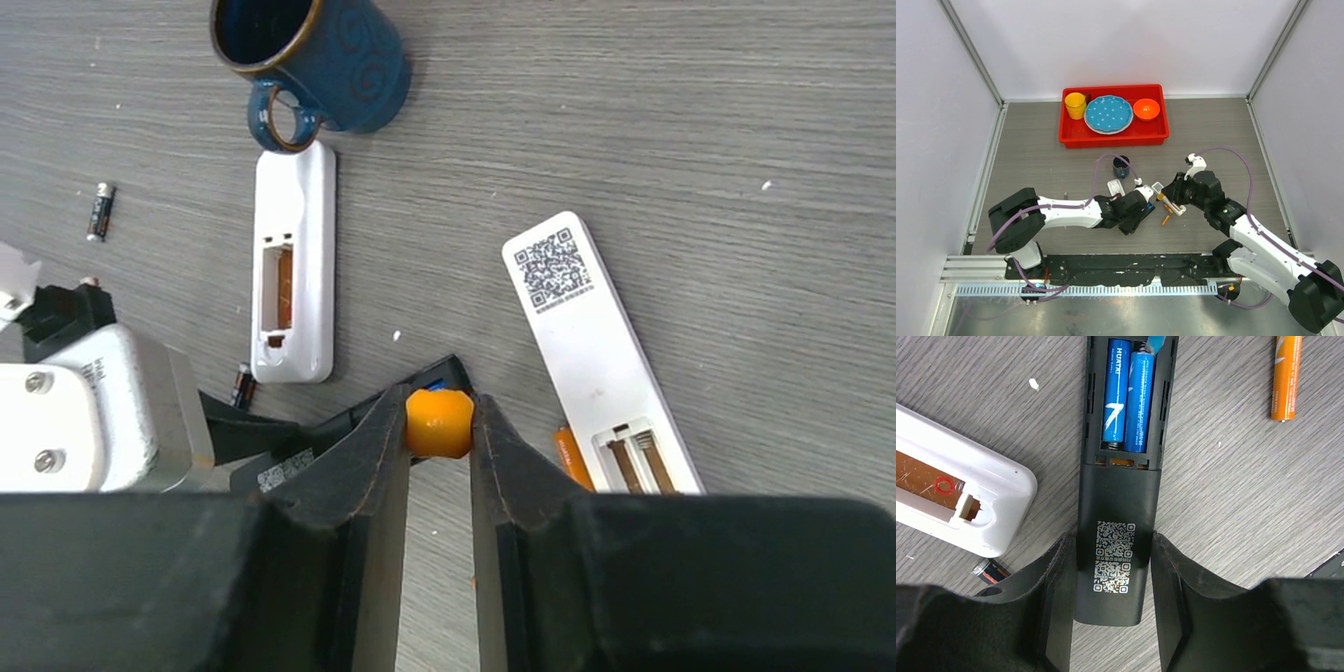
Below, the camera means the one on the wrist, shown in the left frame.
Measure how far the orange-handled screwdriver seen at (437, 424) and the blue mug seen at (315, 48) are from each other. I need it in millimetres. 177
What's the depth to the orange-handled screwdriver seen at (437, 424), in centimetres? 12.5
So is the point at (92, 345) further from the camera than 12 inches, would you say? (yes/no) No
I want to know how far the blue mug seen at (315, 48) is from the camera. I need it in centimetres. 22.3
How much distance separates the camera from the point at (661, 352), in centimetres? 22.0
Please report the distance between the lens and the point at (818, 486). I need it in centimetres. 19.3
